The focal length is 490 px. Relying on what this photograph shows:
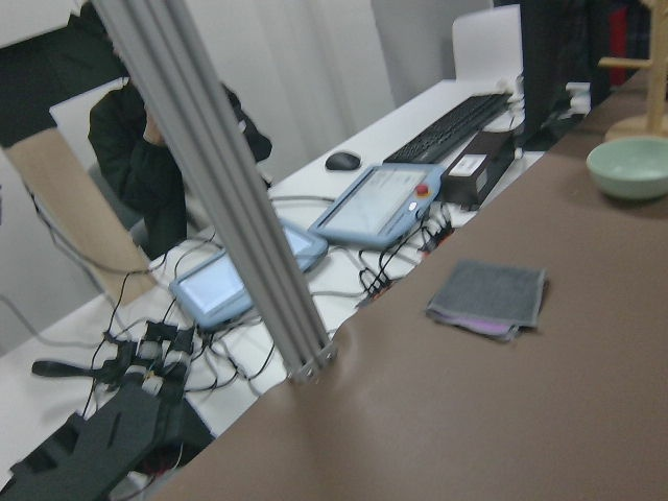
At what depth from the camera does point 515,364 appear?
1.789ft

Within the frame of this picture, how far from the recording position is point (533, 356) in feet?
1.796

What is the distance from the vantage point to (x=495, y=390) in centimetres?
52.6

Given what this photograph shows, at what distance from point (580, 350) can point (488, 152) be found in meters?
0.606

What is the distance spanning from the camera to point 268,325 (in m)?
0.553

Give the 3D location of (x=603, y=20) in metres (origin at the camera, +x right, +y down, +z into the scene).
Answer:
(0.533, -0.461, 0.955)

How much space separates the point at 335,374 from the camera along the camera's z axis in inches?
23.79

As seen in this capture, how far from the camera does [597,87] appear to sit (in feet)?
3.424

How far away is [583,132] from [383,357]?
639 mm

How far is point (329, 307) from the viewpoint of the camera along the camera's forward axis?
34.19 inches

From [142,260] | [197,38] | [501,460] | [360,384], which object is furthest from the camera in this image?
[142,260]

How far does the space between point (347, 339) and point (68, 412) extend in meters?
0.551

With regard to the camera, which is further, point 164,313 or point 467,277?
point 164,313

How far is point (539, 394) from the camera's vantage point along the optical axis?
50.8 cm

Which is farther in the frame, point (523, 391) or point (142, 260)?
point (142, 260)

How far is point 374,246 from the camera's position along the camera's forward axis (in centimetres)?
96.0

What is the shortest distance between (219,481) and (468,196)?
724 millimetres

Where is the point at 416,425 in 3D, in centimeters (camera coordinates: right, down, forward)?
(8.8, 18.3, 51.8)

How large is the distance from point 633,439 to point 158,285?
96.6 centimetres

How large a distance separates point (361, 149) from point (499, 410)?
1017 mm

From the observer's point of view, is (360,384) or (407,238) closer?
(360,384)

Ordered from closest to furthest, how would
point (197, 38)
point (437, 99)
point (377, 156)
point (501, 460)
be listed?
point (197, 38)
point (501, 460)
point (377, 156)
point (437, 99)

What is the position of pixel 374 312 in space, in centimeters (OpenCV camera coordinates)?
(5.5, 8.2, 67.5)
